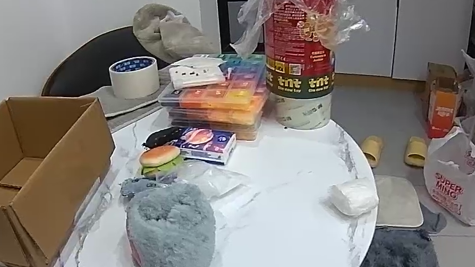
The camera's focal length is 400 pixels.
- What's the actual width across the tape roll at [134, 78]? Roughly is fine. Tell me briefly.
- That'd be about 8 centimetres.
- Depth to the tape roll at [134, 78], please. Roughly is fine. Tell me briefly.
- 64 centimetres.
